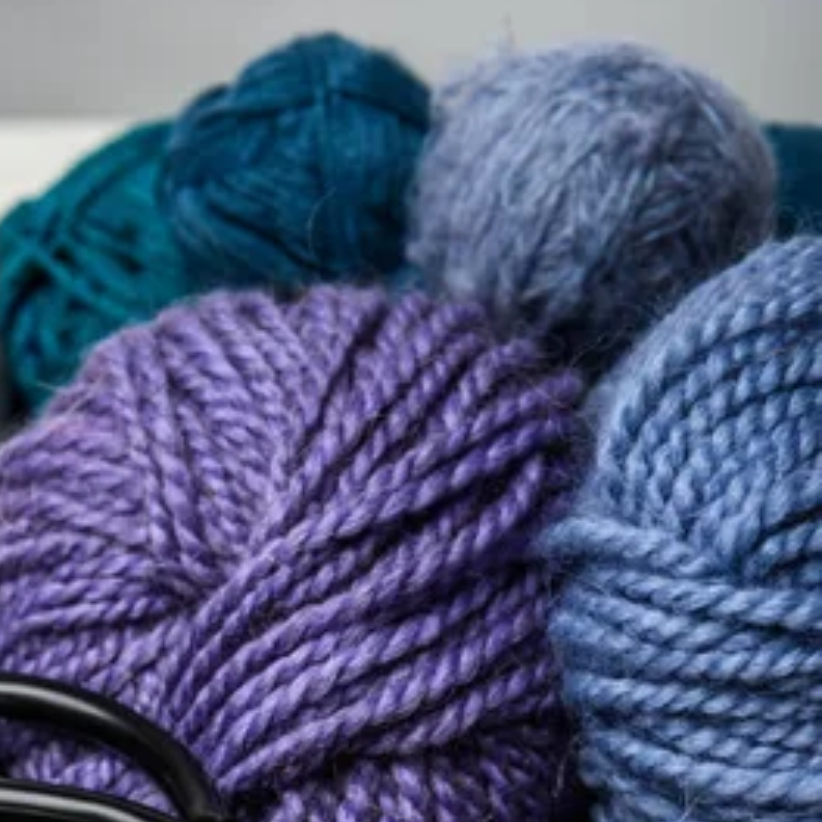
width of the blue yarn ball at (586, 191) in scene:
8.1cm
